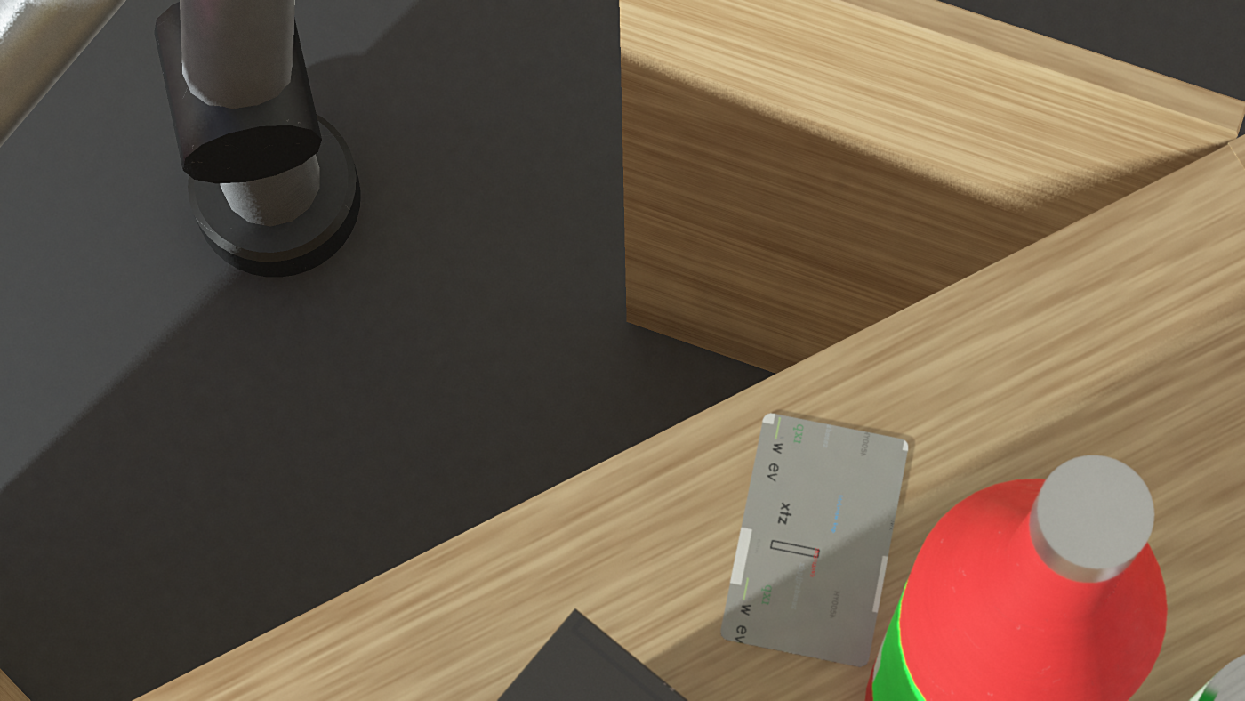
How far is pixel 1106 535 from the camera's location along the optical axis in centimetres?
74.8

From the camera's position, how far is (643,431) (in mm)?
1600

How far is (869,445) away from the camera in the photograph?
106.6 cm

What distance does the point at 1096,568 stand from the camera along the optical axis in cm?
74.6

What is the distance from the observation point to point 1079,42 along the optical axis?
65.50 inches

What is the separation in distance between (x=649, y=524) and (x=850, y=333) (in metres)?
0.452

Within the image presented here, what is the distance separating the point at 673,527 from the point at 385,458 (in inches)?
21.96

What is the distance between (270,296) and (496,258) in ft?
0.418

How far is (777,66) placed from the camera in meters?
1.198

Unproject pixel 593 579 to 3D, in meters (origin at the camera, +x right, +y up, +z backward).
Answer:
(-0.010, -0.083, -1.053)

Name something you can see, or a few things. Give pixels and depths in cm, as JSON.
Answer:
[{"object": "card", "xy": [815, 540], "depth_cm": 105.6}]

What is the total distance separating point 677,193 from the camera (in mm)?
1387

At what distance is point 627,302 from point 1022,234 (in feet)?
1.145

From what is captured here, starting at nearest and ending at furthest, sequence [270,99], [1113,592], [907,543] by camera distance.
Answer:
[1113,592], [907,543], [270,99]

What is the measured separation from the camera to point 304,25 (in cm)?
167.1

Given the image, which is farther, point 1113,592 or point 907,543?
point 907,543

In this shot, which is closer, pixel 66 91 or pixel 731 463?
pixel 731 463

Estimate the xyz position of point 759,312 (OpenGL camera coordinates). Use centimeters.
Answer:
(7.1, 2.0, -151.4)
